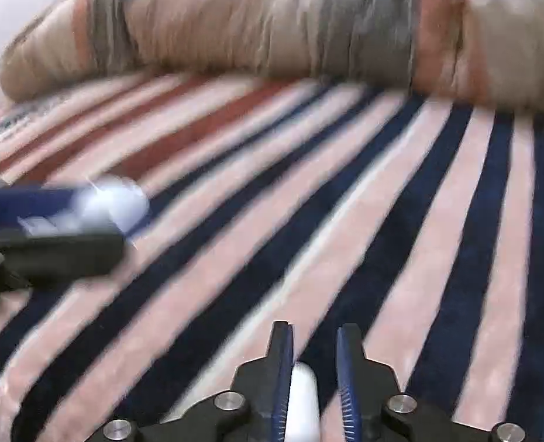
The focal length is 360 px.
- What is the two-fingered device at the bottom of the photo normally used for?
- Grasping and picking up objects
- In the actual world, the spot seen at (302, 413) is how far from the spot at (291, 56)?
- Roughly 540 mm
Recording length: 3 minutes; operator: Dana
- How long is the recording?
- 3 minutes
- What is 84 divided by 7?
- It is 12
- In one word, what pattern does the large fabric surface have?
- Stripes
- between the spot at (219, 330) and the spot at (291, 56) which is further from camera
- The spot at (291, 56)
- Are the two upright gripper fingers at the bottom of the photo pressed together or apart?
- The two fingers are apart, with a gap between them.
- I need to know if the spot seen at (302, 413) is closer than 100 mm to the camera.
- No
